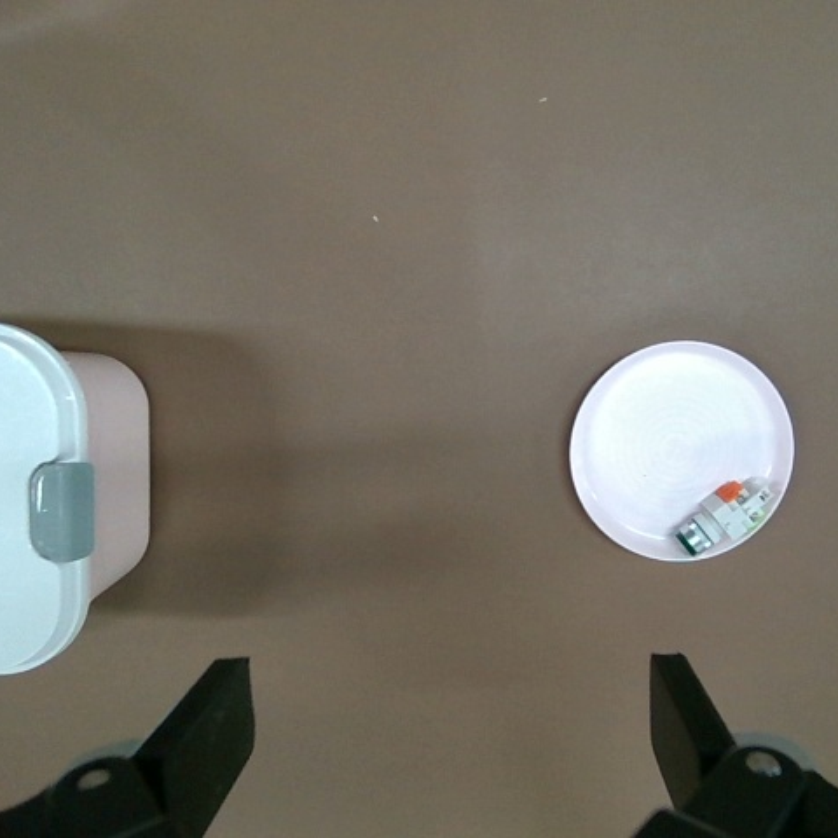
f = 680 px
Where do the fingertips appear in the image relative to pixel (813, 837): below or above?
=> above
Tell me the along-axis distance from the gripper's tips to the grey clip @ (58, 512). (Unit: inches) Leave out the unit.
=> 11
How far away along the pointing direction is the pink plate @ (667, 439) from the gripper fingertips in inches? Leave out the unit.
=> 16
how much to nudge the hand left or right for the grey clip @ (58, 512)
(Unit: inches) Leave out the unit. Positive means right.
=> -11
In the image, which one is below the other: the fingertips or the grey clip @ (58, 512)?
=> the fingertips
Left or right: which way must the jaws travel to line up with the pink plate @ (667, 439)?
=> right
